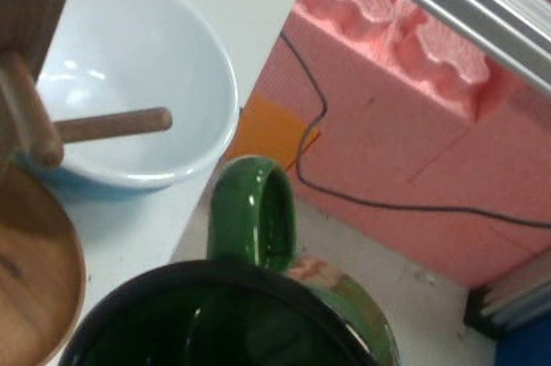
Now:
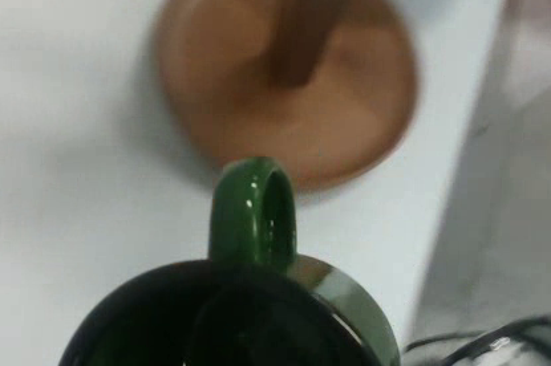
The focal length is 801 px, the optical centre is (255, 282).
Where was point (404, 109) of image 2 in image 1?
[65, 325]
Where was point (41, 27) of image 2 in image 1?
out of view
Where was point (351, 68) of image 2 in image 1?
[14, 275]
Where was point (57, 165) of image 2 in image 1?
out of view
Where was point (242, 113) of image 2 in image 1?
out of view
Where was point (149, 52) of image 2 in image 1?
out of view
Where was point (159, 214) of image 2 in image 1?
out of view
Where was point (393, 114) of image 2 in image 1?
[53, 329]
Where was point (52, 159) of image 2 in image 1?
out of view
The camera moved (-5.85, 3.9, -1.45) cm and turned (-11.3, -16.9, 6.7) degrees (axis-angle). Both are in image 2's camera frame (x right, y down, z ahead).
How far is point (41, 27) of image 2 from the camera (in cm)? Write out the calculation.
In image 1: out of view, so can't triangulate
Estimated depth: about 45.4 cm
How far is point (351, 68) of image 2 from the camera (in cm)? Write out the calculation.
In image 1: (14, 275)
Lens distortion: small
Corrected for the turn = (14, 275) rotated by (11.3, 16.9, -6.7) degrees = (247, 132)
Parallax in x = 247 - 351 = -104 px
Pixels from centre = 247 - 255 = -8 px
Depth = (focal length * move right - pixels from centre * move ahead) / parallax = (801 * (-5.85) - (-8) * (-1.45)) / (-104) = (-4685.85 - 11.6) / (-104) = -4697.45 / (-104) = 45.2 cm
